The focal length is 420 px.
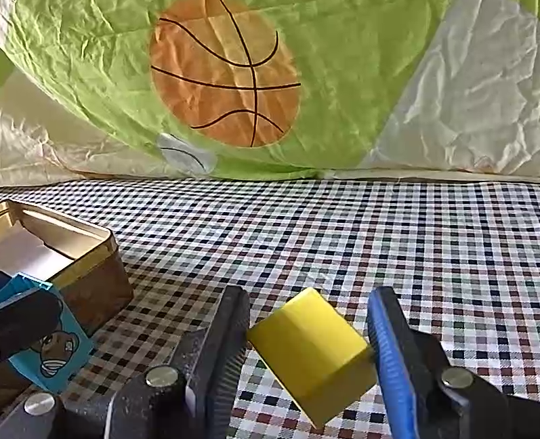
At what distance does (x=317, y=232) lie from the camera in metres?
0.35

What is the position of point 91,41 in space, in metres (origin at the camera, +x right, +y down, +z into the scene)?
(-0.202, -0.192, 0.402)

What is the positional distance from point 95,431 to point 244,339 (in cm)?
5.0

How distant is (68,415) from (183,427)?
26mm

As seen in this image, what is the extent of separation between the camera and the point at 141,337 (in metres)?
0.26

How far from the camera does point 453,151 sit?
382 mm

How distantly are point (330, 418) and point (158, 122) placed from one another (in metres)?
0.39

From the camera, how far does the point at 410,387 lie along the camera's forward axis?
0.08 meters

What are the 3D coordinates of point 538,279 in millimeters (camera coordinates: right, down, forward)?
(191, 47, 252)

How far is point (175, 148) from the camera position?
46.1cm

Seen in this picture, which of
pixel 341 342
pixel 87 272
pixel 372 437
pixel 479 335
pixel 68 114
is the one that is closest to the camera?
pixel 341 342

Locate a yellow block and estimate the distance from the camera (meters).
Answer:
(312, 356), 0.105 meters

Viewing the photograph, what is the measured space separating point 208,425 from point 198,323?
0.657 feet

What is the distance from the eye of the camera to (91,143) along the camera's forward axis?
494mm

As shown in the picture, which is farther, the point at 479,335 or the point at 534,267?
the point at 534,267

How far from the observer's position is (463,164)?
38.8 centimetres

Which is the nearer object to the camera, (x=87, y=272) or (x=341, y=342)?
(x=341, y=342)

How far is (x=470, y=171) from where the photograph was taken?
388mm

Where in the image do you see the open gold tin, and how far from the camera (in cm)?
(57, 239), 34.6 cm
